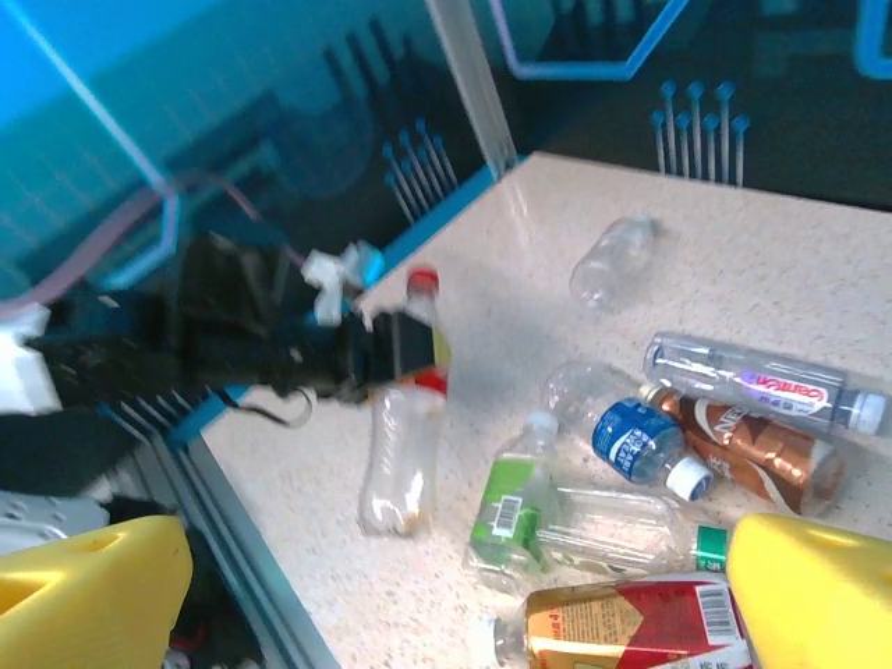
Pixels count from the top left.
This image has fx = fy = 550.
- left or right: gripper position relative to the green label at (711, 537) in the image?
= left
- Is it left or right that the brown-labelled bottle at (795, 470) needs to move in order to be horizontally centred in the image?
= left
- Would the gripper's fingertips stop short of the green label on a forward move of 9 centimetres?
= Yes.
